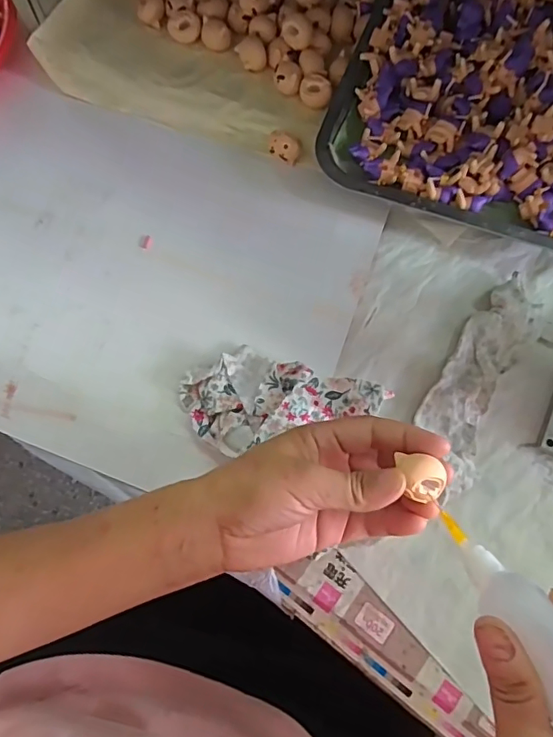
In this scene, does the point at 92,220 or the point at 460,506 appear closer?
the point at 460,506

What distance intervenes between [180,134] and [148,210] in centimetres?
7.7

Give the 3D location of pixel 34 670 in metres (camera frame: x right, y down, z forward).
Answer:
(-0.188, 0.235, 0.399)

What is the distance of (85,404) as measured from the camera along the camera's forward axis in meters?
0.39

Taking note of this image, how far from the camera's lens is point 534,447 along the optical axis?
0.38 metres

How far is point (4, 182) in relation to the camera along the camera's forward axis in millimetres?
438

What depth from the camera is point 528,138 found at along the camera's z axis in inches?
15.87

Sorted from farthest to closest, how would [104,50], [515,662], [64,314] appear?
1. [104,50]
2. [64,314]
3. [515,662]

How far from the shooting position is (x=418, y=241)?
0.43 m

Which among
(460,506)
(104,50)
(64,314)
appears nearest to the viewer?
(460,506)

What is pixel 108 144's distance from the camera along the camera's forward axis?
455 millimetres

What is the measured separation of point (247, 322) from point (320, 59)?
0.25m

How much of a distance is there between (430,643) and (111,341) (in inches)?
12.35

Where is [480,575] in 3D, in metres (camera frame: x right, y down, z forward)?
(0.098, 0.099, 0.246)

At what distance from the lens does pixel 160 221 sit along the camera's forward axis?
43.6 centimetres

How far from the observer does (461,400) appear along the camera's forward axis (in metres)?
0.38

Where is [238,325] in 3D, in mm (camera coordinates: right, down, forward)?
(-31, -34, 410)

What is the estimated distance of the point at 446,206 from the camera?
0.41m

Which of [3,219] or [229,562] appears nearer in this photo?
[229,562]

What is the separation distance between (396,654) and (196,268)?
0.32 metres

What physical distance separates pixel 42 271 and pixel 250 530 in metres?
0.28

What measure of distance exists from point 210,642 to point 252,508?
0.22 metres

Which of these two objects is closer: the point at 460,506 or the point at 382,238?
the point at 460,506
